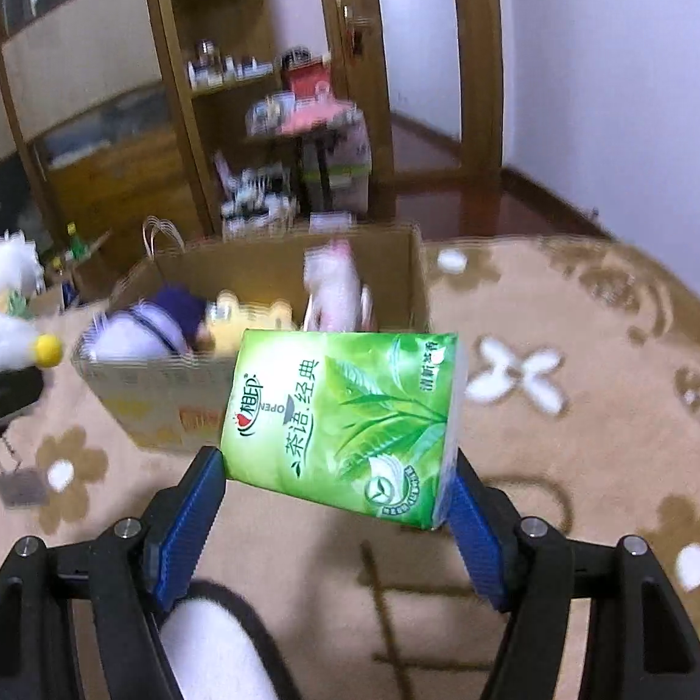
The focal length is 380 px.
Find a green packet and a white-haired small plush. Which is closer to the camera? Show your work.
Green packet: at (337, 419), depth ≈ 10.1 cm
White-haired small plush: at (19, 263), depth ≈ 77.1 cm
Comparison: 10.1 < 77.1
Answer: green packet
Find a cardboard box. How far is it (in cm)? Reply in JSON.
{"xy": [168, 403], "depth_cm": 23.1}
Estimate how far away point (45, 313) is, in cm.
82.6
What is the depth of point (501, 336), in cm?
32.1
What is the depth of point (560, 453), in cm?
22.6
